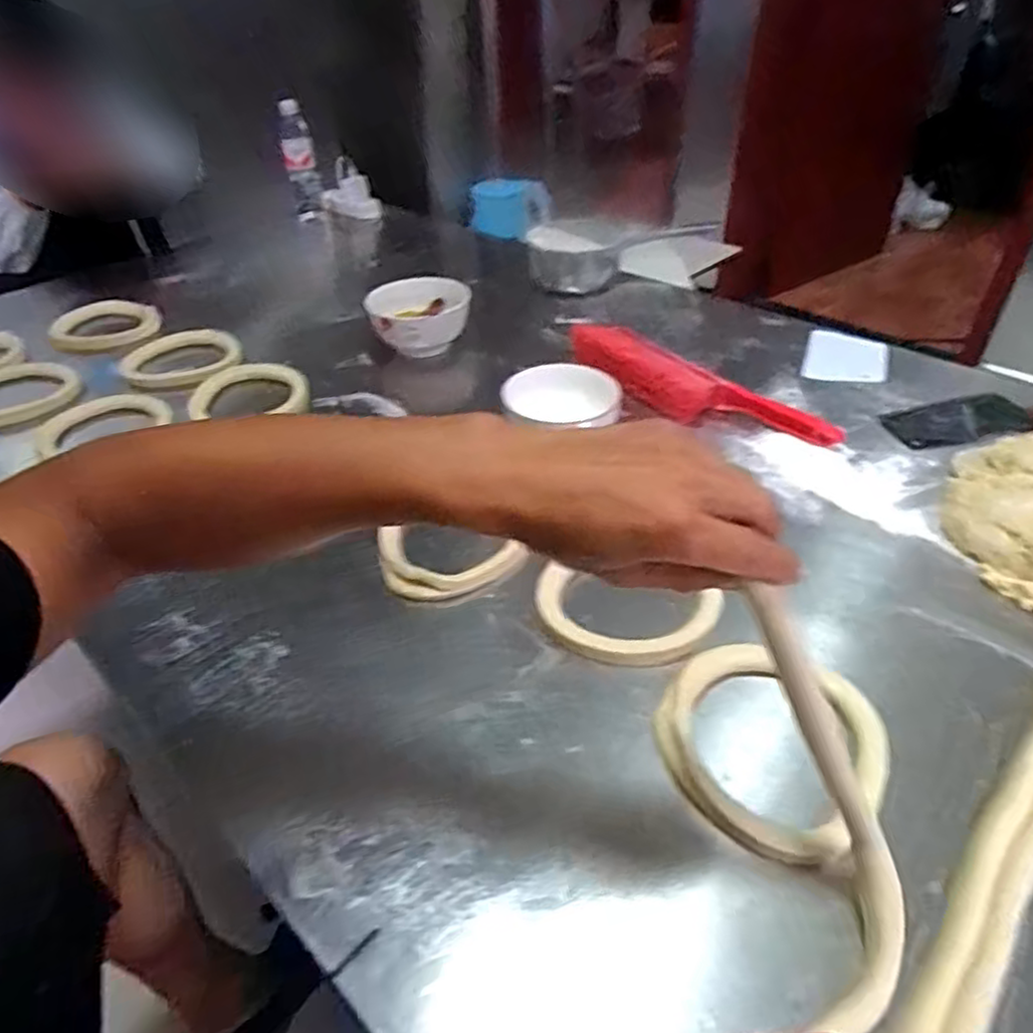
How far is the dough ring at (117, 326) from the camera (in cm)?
118.2
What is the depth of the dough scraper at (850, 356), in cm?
100.4
